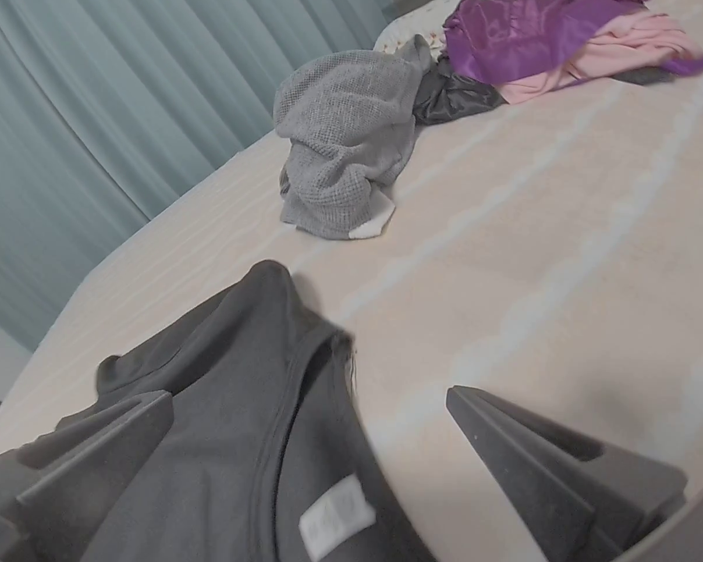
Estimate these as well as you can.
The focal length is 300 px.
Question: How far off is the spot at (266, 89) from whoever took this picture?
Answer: About 112.1 centimeters.

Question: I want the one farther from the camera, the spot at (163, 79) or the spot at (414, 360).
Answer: The spot at (163, 79).

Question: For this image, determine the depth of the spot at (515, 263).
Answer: About 15.1 centimeters.

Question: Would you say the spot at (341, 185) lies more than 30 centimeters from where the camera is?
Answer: No.

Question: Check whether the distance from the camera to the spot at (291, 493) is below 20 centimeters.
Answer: Yes.

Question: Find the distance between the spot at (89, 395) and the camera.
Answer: About 26.3 centimeters.

